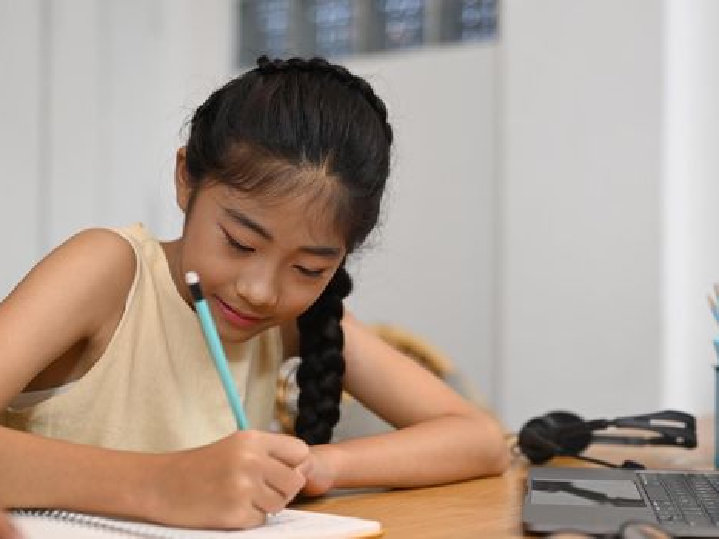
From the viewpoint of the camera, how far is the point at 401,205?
9.23 feet

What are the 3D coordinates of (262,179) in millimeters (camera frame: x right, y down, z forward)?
(-87, -81, 1023)

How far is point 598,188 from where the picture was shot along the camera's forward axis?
2.45m

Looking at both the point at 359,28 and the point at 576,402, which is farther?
the point at 359,28

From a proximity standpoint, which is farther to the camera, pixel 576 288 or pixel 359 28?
pixel 359 28

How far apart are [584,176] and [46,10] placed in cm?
157

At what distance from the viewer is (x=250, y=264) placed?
39.7 inches

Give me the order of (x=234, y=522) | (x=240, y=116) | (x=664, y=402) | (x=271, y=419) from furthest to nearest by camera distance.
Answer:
(x=664, y=402) → (x=271, y=419) → (x=240, y=116) → (x=234, y=522)

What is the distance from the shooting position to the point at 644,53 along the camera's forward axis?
2.40m

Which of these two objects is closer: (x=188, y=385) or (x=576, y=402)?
(x=188, y=385)

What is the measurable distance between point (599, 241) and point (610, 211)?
7 cm

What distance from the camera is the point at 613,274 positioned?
8.01ft

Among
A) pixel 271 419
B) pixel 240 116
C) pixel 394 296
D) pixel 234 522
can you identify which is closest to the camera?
pixel 234 522

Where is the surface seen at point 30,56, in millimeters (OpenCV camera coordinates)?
(-882, -571, 3046)

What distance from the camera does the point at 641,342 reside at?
241 cm

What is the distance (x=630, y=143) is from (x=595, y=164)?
0.09 m

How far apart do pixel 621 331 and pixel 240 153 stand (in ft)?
5.11

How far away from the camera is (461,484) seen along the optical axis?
1.11 m

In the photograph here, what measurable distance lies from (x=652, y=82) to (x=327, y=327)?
1415 millimetres

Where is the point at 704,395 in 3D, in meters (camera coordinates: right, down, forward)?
(0.73, 0.27, 2.43)

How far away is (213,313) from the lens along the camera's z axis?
1075 millimetres

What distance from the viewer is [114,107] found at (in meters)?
3.24

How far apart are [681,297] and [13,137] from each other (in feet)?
5.76
